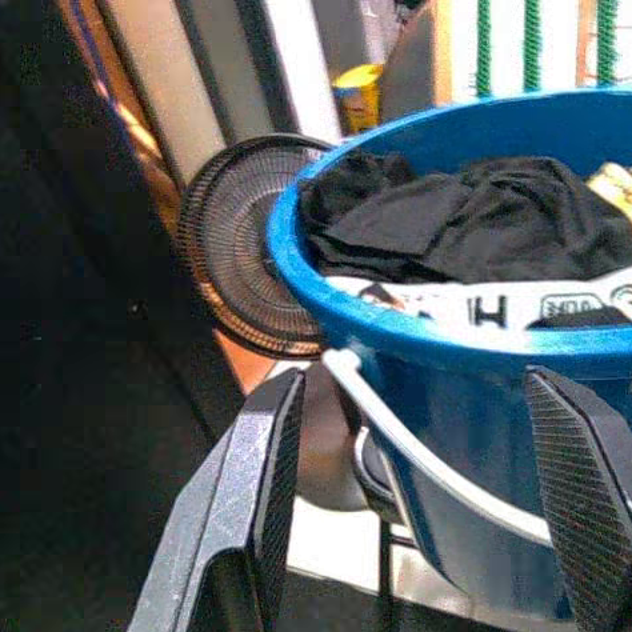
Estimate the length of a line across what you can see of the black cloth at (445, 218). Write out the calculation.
Actual size ≈ 19.5 cm
Edge pixels: (302, 215), (631, 224)
Size in pixels = √((631 - 302)² + (224 - 215)²) = 329 px
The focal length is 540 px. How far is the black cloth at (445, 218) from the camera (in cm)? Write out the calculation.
Distance = focal length · actual size / size in pixels = 540 · 19.5 / 329 = 32.0 cm
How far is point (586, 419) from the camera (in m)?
0.087
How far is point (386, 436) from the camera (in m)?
0.256
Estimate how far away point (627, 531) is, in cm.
6.9
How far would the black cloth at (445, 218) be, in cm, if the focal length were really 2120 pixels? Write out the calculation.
Distance = focal length · actual size / size in pixels = 2120 · 19.5 / 329 = 125.7 cm
